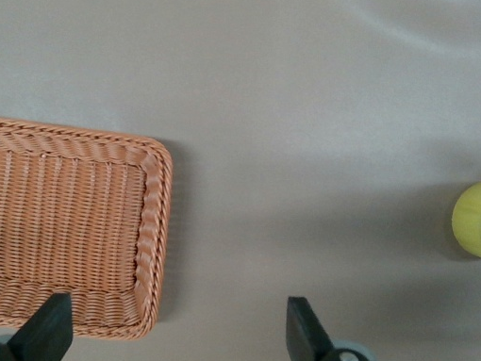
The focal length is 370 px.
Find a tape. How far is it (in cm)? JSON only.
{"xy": [478, 221], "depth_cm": 46.5}
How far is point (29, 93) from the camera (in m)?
0.477
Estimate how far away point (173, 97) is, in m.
0.485
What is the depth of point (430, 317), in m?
0.519
